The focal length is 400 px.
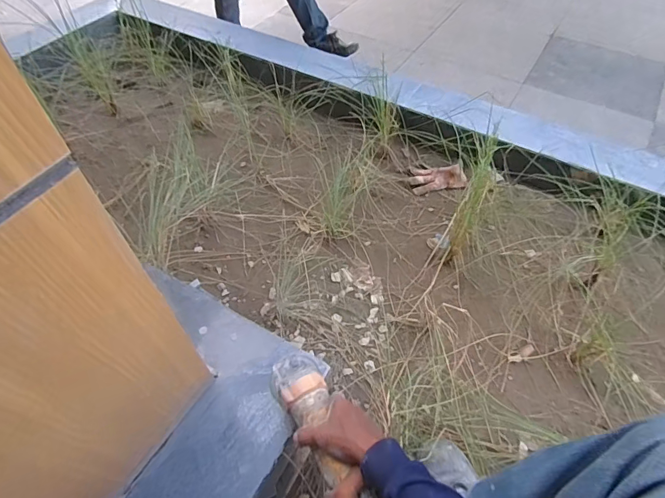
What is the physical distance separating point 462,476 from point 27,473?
624mm

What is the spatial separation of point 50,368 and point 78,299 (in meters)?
0.076

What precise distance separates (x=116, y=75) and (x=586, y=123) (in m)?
2.024

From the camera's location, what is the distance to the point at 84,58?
1.269 metres

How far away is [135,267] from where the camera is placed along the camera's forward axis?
1.365 feet

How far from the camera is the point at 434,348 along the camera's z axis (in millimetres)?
824

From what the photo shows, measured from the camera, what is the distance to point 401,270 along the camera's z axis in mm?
978

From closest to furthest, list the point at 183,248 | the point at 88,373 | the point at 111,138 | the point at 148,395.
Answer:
the point at 88,373
the point at 148,395
the point at 183,248
the point at 111,138

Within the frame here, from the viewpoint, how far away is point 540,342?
877 millimetres

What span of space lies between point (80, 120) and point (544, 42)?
2.330 meters

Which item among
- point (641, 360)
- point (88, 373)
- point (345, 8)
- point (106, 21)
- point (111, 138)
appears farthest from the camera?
point (345, 8)

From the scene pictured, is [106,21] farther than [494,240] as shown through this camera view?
Yes

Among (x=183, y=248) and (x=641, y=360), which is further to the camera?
(x=183, y=248)

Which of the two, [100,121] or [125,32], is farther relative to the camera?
[125,32]

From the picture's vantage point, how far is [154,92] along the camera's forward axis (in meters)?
1.405

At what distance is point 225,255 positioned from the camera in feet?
3.352

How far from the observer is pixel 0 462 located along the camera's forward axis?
1.285ft

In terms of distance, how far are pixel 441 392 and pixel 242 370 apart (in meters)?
0.388

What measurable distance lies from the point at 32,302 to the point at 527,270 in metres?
0.980

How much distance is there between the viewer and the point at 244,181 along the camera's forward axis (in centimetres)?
115.2

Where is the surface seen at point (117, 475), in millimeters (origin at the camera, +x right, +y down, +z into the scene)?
(-321, 337, 586)

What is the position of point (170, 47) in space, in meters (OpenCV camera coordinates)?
(-0.582, -0.719, 1.415)

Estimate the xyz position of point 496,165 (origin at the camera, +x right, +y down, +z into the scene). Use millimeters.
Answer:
(436, -224, 1088)
